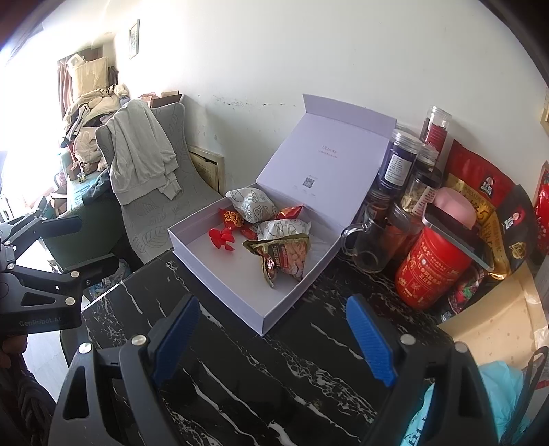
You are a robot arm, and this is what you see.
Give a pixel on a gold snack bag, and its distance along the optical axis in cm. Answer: [283, 255], 30.4 cm
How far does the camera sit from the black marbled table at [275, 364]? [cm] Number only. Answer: 24.3
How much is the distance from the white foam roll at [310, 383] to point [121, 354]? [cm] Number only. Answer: white foam roll not visible
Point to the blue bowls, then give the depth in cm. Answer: not found
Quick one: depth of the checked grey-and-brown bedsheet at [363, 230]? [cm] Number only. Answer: checked grey-and-brown bedsheet not visible
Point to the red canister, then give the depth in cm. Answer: [432, 271], 24.9 cm
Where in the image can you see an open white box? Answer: [220, 284]
